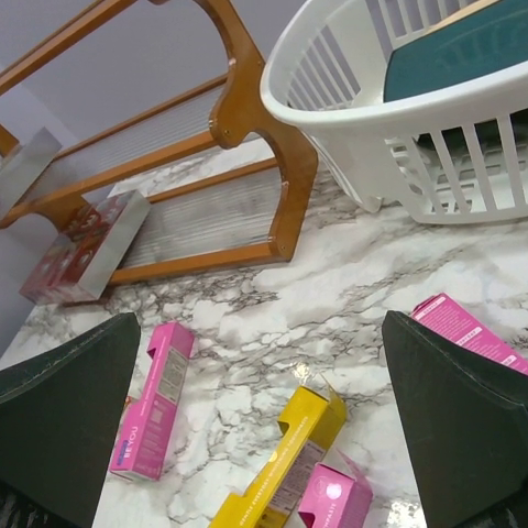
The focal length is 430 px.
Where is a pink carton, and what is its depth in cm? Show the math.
Location: (139, 450)
Opposite edges: (133, 479), (172, 322)
Apparent span = √((172 - 133)² + (479 - 322)²) = 162 px
Actual span ≈ 16.0 cm
Depth = focal length × actual span / apparent span = 430 × 16.0 / 162 = 42.5 cm
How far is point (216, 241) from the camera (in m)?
0.605
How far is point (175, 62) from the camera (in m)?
0.702
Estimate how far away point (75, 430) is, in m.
0.103
